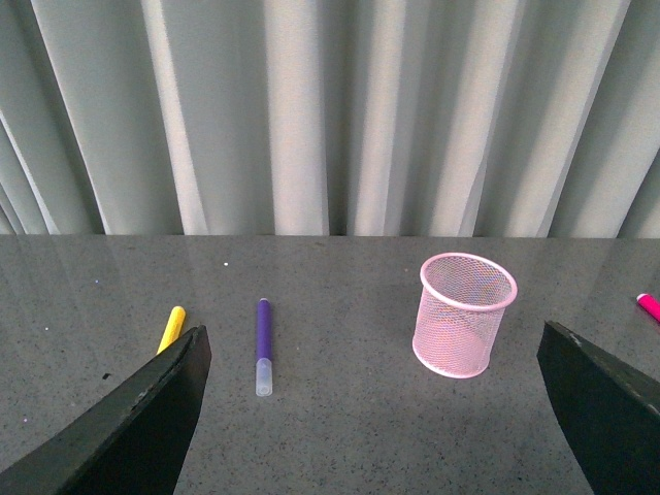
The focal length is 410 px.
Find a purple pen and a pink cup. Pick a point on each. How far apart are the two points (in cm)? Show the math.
Purple pen: pixel (262, 343), depth ≈ 43.6 cm
Pink cup: pixel (462, 315), depth ≈ 36.5 cm
Difference in the image plane ≈ 19.3 cm
Depth difference = 43.6 - 36.5 = 7.1 cm
Distance = √(difference in the image plane² + depth difference²) = √(19.3² + 7.1²) = 20.6 cm
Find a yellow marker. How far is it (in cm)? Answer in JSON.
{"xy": [171, 327], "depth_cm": 45.1}
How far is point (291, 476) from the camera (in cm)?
32.0
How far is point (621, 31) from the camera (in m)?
0.535
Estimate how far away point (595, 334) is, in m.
0.474
